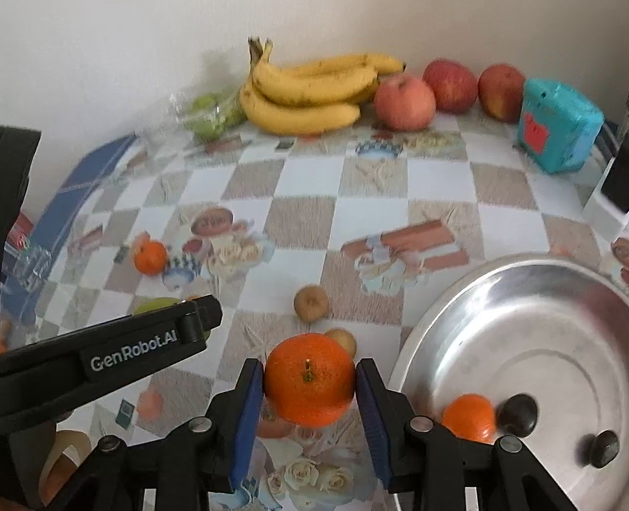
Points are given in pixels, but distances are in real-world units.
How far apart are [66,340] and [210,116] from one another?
39.6cm

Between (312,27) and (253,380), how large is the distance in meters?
0.475

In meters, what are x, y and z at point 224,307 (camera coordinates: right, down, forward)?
(-0.077, 0.044, 0.254)

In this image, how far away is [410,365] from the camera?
0.164 meters

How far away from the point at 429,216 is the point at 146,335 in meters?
0.240

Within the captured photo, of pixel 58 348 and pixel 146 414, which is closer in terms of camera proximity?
pixel 58 348

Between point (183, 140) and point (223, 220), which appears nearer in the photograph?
point (223, 220)

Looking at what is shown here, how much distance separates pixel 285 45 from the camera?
400mm

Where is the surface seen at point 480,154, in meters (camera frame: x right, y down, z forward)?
(0.182, -0.115, 0.292)

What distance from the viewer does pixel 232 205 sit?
32.4cm

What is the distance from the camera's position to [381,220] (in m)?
0.267

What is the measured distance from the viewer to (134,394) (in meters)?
0.221

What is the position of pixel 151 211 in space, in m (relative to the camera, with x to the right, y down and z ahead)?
(-0.212, -0.062, 0.361)

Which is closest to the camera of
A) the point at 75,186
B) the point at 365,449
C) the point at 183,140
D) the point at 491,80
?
the point at 365,449

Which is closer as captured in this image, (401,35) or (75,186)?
(401,35)

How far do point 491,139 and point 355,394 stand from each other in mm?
335

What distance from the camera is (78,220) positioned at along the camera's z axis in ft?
1.350

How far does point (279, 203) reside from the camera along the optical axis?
12.05 inches

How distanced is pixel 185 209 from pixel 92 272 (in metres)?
0.159

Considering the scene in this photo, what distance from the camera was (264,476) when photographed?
166 millimetres

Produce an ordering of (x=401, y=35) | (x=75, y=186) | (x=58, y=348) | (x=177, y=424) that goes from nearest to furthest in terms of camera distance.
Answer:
(x=58, y=348), (x=177, y=424), (x=401, y=35), (x=75, y=186)

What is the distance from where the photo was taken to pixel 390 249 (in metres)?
0.248

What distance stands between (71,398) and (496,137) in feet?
1.387
